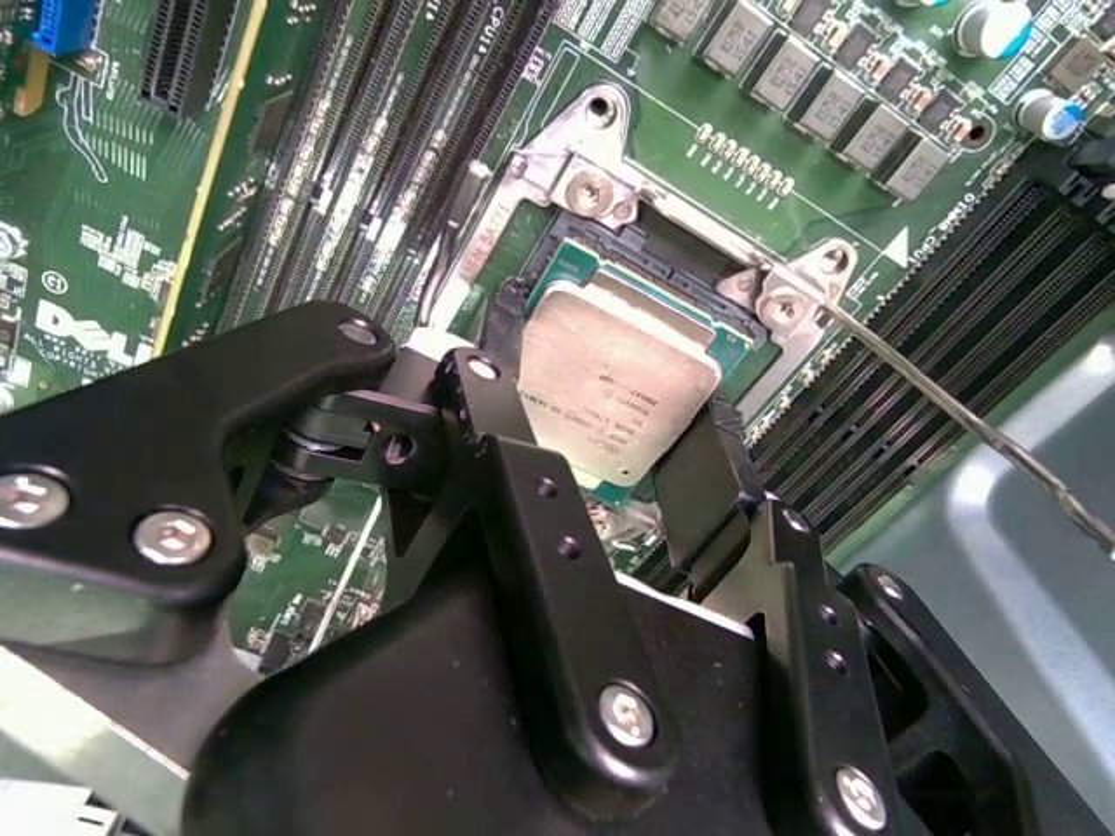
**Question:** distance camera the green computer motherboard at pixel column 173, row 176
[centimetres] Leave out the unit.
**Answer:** 13.3

